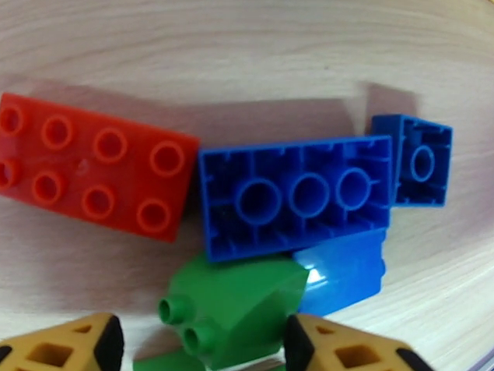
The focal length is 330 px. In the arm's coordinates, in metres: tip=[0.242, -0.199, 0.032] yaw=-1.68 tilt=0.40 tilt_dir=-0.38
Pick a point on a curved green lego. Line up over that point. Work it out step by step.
Curved green lego: pixel (229, 307)
Going straight down, the gripper lands at: (208, 329)
Error right in the picture ≈ 0.005 m
Error up in the picture ≈ 0.012 m
Picture right, in the arm's axes = (cos(yaw), sin(yaw)) = (cos(-1.68), sin(-1.68)) = (-0.109, -0.994)
Picture up, in the arm's axes = (-sin(yaw), cos(yaw)) = (0.994, -0.109)
Move = error right * picture right + error up * picture up = 0.005 * (-0.109, -0.994) + 0.012 * (0.994, -0.109) = (0.011, -0.006) m
Goal = tip + move = (0.242, -0.199) + (0.011, -0.006) = (0.253, -0.205) m
Distance to move = sqrt(0.011^2 + (-0.006)^2) = 0.013 m
Lined up before moving (within 0.02 m)? 0.013 < 0.02, so yes
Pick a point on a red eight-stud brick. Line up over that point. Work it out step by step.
Red eight-stud brick: pixel (89, 167)
Going straight down, the gripper lands at: (208, 329)
Error right in the picture ≈ -0.034 m
Error up in the picture ≈ 0.049 m
Picture right, in the arm's axes = (cos(yaw), sin(yaw)) = (cos(-1.68), sin(-1.68)) = (-0.109, -0.994)
Picture up, in the arm's axes = (-sin(yaw), cos(yaw)) = (0.994, -0.109)
Move = error right * picture right + error up * picture up = -0.034 * (-0.109, -0.994) + 0.049 * (0.994, -0.109) = (0.052, 0.028) m
Goal = tip + move = (0.242, -0.199) + (0.052, 0.028) = (0.294, -0.171) m
Distance to move = sqrt(0.052^2 + 0.028^2) = 0.059 m
Lined up before moving (within 0.02 m)? 0.059 >= 0.02, so no
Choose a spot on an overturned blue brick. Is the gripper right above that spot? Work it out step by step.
Overturned blue brick: pixel (296, 198)
Going straight down, the gripper lands at: (208, 329)
Error right in the picture ≈ 0.027 m
Error up in the picture ≈ 0.039 m
Picture right, in the arm's axes = (cos(yaw), sin(yaw)) = (cos(-1.68), sin(-1.68)) = (-0.109, -0.994)
Picture up, in the arm's axes = (-sin(yaw), cos(yaw)) = (0.994, -0.109)
Move = error right * picture right + error up * picture up = 0.027 * (-0.109, -0.994) + 0.039 * (0.994, -0.109) = (0.036, -0.031) m
Goal = tip + move = (0.242, -0.199) + (0.036, -0.031) = (0.278, -0.230) m
Distance to move = sqrt(0.036^2 + (-0.031)^2) = 0.048 m
Lined up (within 0.02 m)? 0.048 >= 0.02, so no
